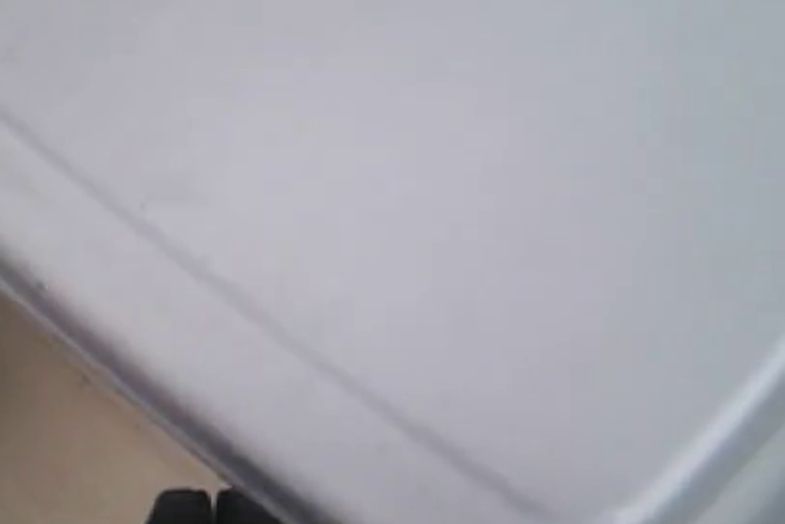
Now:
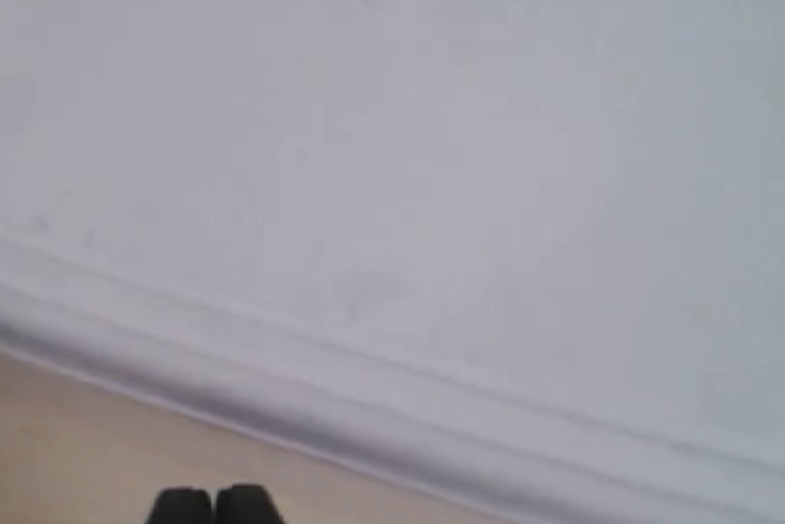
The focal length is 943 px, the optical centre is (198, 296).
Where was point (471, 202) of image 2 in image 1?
out of view
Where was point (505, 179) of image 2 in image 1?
out of view
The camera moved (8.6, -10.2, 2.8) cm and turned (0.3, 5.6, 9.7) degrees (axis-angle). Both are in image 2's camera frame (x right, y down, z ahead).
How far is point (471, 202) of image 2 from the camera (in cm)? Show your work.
Same point in image 1: out of view, so can't triangulate
Depth by eye ~ 19.6 cm
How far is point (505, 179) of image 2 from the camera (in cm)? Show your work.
Same point in image 1: out of view, so can't triangulate
Depth by eye ~ 19.8 cm
